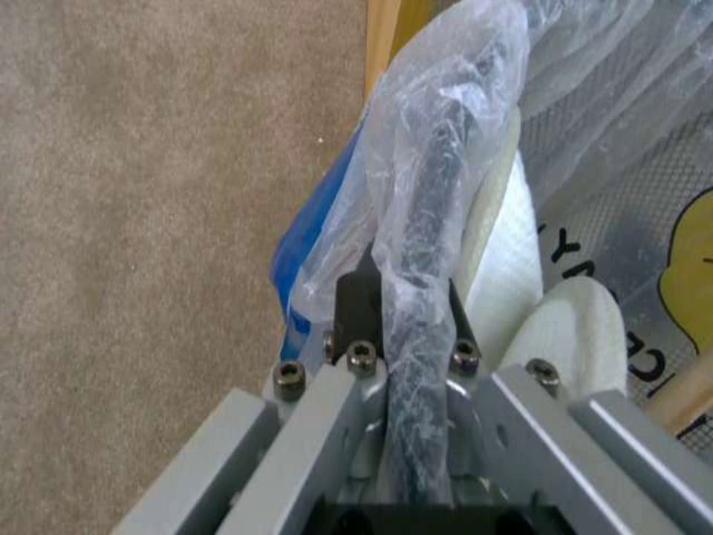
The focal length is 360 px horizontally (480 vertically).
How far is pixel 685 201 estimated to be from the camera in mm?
178

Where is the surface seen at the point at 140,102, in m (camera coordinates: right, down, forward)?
(-0.266, -0.153, 0.441)

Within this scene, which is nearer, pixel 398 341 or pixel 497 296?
pixel 398 341

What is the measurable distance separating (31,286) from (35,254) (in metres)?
0.03

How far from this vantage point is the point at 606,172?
19.4 cm

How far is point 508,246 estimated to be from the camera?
0.462 ft

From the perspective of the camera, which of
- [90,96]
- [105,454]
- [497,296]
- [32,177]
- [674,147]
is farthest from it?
[90,96]

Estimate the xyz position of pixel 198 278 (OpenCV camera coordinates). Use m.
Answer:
(-0.168, 0.008, 0.383)

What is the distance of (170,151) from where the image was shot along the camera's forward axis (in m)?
0.43

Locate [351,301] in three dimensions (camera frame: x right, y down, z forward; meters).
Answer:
(-0.002, 0.008, 0.116)

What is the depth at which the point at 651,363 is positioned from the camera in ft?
0.69

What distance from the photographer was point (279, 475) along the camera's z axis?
2.49 inches

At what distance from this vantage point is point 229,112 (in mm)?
455

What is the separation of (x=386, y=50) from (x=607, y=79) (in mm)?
216

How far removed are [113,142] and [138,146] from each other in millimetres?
28

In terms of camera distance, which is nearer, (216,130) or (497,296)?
(497,296)

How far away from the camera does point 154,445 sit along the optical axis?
328mm

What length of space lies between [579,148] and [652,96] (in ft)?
0.11

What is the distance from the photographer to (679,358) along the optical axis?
203 millimetres

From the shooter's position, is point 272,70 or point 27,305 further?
point 272,70

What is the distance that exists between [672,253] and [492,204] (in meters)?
0.14

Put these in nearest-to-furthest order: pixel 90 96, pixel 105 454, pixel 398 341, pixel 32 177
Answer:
pixel 398 341
pixel 105 454
pixel 32 177
pixel 90 96
